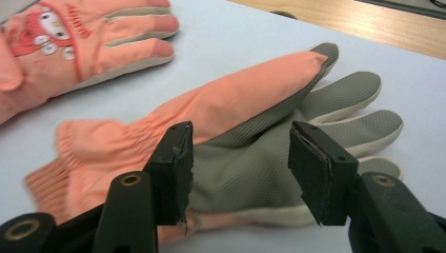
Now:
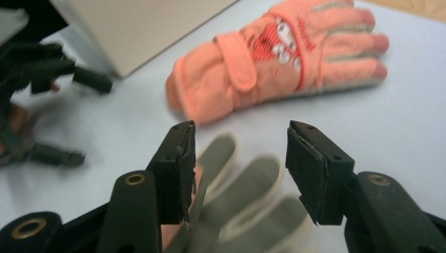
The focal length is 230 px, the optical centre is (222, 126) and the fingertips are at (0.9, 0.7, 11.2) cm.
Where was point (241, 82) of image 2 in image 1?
[2, 82]
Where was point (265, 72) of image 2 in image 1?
[31, 67]
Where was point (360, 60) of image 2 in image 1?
[138, 42]
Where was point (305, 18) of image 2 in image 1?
[78, 5]
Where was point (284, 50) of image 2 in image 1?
[48, 41]
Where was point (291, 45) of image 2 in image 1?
[61, 35]
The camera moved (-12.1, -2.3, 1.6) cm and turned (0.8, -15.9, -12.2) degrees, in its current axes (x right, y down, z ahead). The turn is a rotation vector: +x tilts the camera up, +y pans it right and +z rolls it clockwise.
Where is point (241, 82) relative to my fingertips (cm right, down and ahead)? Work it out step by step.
Match in image 1: (2, 82)
Lens distortion: small
Corrected for the turn = (2, 82) rotated by (-0.8, 15.9, 12.2) degrees = (111, 62)
Shift in x = 111 - 241 = -130 px
Pixels from centre = 111 - 222 = -111 px
Depth = (focal length · move right - pixels from centre · move ahead) / shift = (230 · (-12.1) - (-111) · 1.6) / (-130) = (-2783 - (-177.6)) / (-130) = -2605.4 / (-130) = 20.0 cm
Right of the camera = (x - centre x) · depth / focal length = (241 - 222) · 20.0 / 230 = 1.7 cm
Down from the camera = (y - centre y) · depth / focal length = (82 - 126) · 20.0 / 230 = -3.8 cm
From the fingertips = (right, down, depth) - fingertips = (1.7, -3.8, 20.0) - (0.9, 0.7, 11.2) = (0.8, -4.5, 8.8) cm
Would closing now pinch that exact spot? no
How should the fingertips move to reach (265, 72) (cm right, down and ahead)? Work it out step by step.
Match in image 1: (31, 67)
Lens distortion: small
Corrected for the turn = (31, 67) rotated by (-0.8, 15.9, 12.2) degrees = (134, 52)
Shift in x = 134 - 265 = -131 px
Pixels from centre = 134 - 222 = -88 px
Depth = (focal length · move right - pixels from centre · move ahead) / shift = (230 · (-12.1) - (-88) · 1.6) / (-131) = (-2783 - (-140.8)) / (-131) = -2642.2 / (-131) = 20.2 cm
Right of the camera = (x - centre x) · depth / focal length = (265 - 222) · 20.2 / 230 = 3.8 cm
Down from the camera = (y - centre y) · depth / focal length = (72 - 126) · 20.2 / 230 = -4.7 cm
From the fingertips = (right, down, depth) - fingertips = (3.8, -4.7, 20.2) - (0.9, 0.7, 11.2) = (2.9, -5.4, 9.0) cm
Would closing now pinch that exact spot? no
